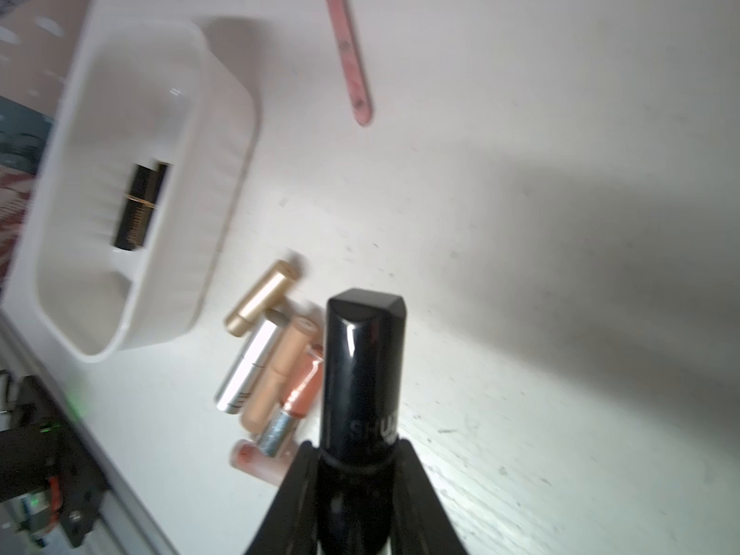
Give me the depth of the glossy black lipstick at 362,368. No need to be exact.
About 73 mm

If you measured from the camera, would the spot at pixel 705,269 or the spot at pixel 438,166 be closer?
The spot at pixel 705,269

What's the camera depth reading for the spot at pixel 138,237? No need to be exact.
About 273 mm

Find the distance between the spot at pixel 342,16 and the camera. No need to be exact.
About 231 mm

Length of the straight line joining the spot at pixel 109,341 and the glossy black lipstick at 362,368? No need to be exact.
About 269 mm

Say the depth of the spot at pixel 280,124. No need to be exact.
About 255 mm

From where this photo was taken, how far away is the spot at pixel 109,341? No need to be exact.
About 241 mm

